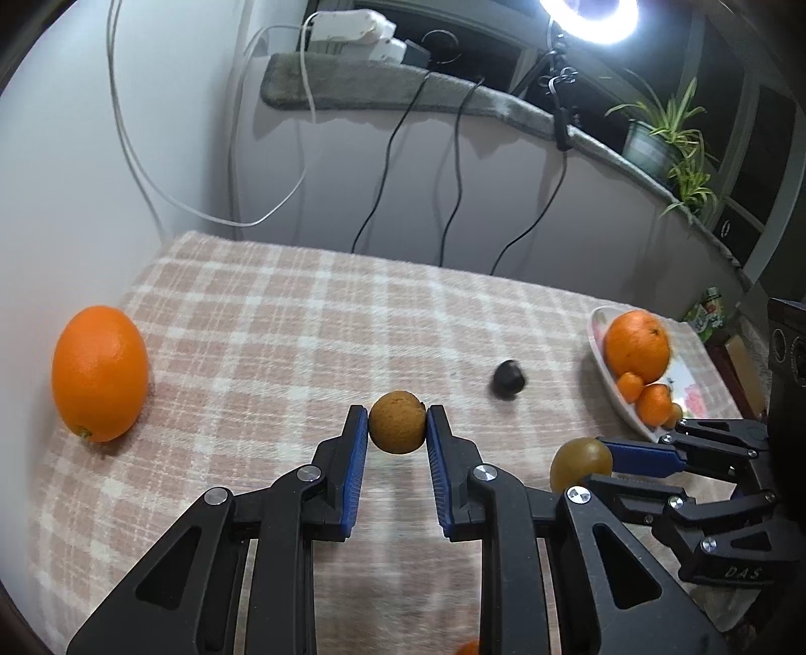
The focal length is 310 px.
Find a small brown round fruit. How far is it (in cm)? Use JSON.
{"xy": [396, 414], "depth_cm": 12.0}
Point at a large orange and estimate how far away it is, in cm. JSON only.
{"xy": [636, 342], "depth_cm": 20.5}
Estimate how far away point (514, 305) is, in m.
0.281
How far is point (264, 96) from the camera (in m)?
0.276
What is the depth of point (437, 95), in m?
0.306
